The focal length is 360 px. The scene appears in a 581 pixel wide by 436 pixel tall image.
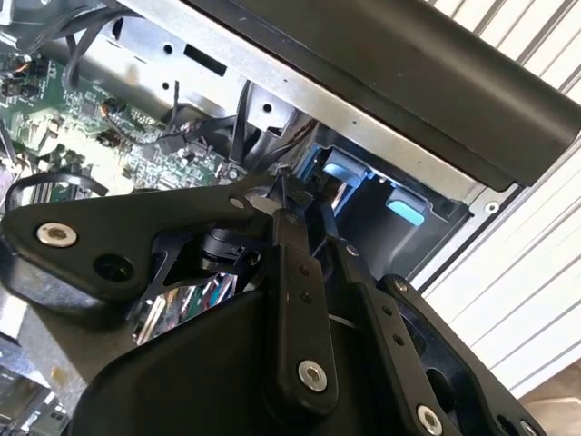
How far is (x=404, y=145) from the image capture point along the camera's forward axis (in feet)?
0.420

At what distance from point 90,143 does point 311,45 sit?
262mm

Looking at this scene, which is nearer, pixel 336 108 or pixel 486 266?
pixel 336 108

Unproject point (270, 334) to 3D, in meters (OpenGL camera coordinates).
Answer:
(-0.004, -0.024, -0.072)

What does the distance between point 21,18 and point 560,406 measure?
0.709 meters

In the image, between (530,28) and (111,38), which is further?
(530,28)

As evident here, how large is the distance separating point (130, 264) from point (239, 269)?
0.131 feet

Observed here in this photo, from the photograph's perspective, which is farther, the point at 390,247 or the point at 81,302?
the point at 390,247

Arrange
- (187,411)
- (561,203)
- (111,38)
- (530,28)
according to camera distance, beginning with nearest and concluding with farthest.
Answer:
1. (187,411)
2. (111,38)
3. (530,28)
4. (561,203)

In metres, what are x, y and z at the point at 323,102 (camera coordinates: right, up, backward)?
(0.012, 0.040, -0.125)

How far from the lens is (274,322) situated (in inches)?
2.87

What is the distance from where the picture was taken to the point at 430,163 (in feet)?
0.426

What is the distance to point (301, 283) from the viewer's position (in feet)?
0.280

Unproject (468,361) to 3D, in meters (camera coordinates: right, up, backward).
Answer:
(0.047, -0.037, -0.092)

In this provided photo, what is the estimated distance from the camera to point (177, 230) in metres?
0.092

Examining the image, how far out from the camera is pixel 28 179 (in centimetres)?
18.7

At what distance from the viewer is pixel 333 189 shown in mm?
159

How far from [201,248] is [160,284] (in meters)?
0.016

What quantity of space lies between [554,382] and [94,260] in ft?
2.256

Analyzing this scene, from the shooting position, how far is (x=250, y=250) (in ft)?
0.355

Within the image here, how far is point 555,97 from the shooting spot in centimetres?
11.9

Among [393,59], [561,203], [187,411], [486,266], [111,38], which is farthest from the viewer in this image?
[486,266]
